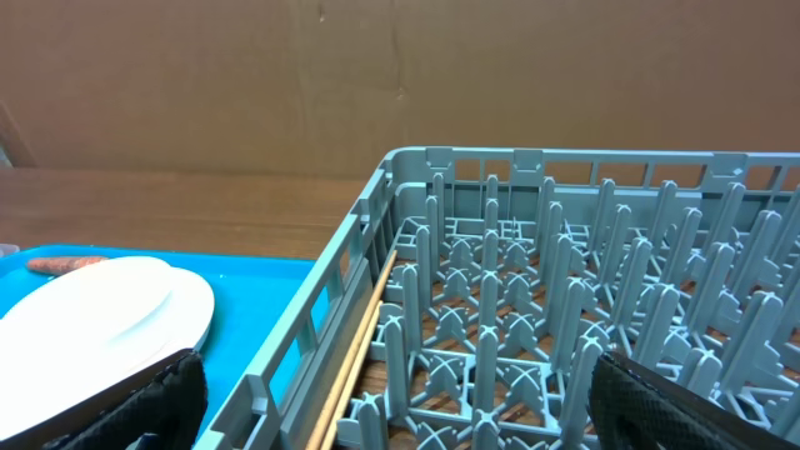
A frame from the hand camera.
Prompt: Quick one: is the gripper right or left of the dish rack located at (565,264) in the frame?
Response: Left.

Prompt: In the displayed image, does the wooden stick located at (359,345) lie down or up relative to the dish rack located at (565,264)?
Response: Down.

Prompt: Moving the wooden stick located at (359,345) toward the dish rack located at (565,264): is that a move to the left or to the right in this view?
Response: Right.

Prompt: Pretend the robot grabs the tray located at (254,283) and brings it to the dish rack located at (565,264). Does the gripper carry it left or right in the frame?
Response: Right.

